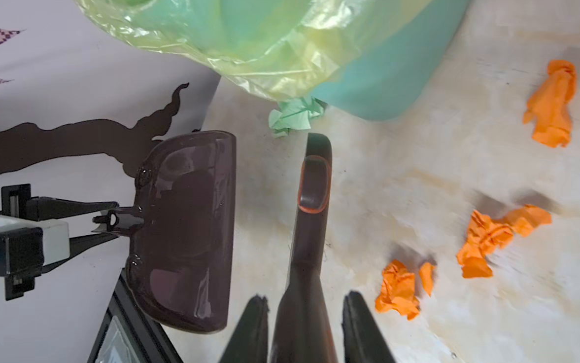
How far is the spot at column 93, row 266 from me, looking through this camera, in metres? -> approx. 0.608 m
Do you think the spot at column 514, row 39 or the spot at column 113, row 70 is closer to the camera? -> the spot at column 514, row 39
i need the depth for the spot at column 90, row 99
Report lengths in metres. -> approx. 0.490 m
Looking at this photo, is the spot at column 380, row 353 or the spot at column 159, row 134 farther from where the picture was taken? -> the spot at column 159, row 134
Give me the range from the camera to the spot at column 176, row 82. Report lengths in metres. -> approx. 0.564 m
The spot at column 514, row 39 from the spot at column 90, row 99, distance, in metres? -> approx. 0.539 m
Find the real distance, not the image one, between the spot at column 93, row 266 and the spot at column 113, row 70. Report lengths in metres. -> approx. 0.315 m
